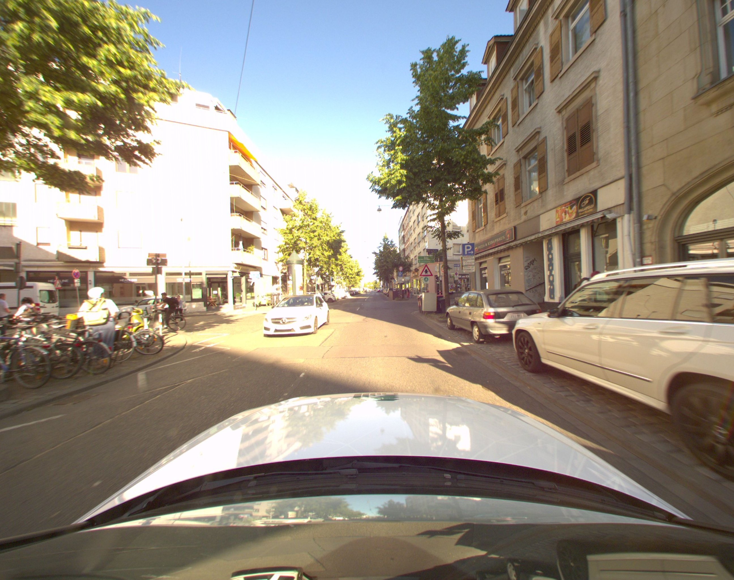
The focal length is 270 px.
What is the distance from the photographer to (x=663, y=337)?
2.53 meters

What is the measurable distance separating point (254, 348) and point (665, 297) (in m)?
7.92

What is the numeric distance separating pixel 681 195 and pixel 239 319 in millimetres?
18479

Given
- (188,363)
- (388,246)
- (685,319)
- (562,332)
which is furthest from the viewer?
(388,246)

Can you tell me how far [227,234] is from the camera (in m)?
23.8

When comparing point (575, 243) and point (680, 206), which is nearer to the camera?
point (680, 206)

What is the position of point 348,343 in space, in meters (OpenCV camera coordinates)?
(-0.67, 1.55, 7.85)

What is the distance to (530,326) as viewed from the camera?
469 cm

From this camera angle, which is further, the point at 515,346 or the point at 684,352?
the point at 515,346

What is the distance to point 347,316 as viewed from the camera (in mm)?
15864

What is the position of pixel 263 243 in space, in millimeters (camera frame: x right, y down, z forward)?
(-12268, -4942, 30971)

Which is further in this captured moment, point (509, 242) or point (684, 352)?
point (509, 242)

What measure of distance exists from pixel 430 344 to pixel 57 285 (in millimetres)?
24173

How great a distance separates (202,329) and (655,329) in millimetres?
14470

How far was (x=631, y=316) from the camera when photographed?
2879 mm

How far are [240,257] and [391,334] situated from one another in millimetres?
19484

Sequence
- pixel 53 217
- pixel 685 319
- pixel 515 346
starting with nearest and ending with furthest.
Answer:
pixel 685 319 → pixel 515 346 → pixel 53 217

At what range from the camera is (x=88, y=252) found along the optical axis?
63.9 ft

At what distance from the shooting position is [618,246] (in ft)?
25.6

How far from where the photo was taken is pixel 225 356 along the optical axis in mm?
6787

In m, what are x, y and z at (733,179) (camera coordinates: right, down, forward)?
(7.61, -2.26, 5.78)

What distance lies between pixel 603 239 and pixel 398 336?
7.39 metres

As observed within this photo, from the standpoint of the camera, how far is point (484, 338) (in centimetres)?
725
